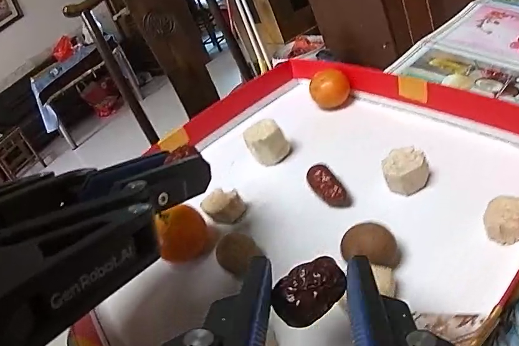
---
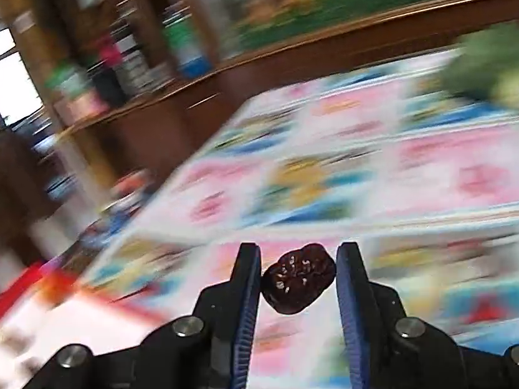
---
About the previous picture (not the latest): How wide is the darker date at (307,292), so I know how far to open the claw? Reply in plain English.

The darker date at (307,292): about 0.018 m.

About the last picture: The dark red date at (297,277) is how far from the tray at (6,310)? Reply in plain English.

Roughly 0.413 m.

